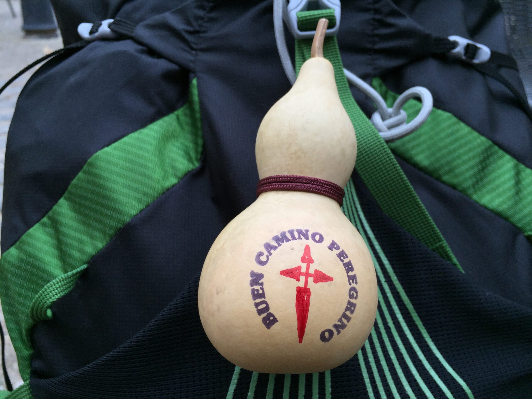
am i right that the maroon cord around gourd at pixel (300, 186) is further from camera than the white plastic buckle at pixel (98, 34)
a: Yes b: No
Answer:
b: No
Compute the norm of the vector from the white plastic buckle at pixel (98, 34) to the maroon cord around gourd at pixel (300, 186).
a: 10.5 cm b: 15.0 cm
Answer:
b: 15.0 cm
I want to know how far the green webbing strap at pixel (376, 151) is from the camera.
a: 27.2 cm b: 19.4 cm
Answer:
a: 27.2 cm
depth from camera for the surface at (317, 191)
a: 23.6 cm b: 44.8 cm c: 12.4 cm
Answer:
a: 23.6 cm
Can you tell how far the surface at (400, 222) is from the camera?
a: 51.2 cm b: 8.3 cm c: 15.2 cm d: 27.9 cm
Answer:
d: 27.9 cm
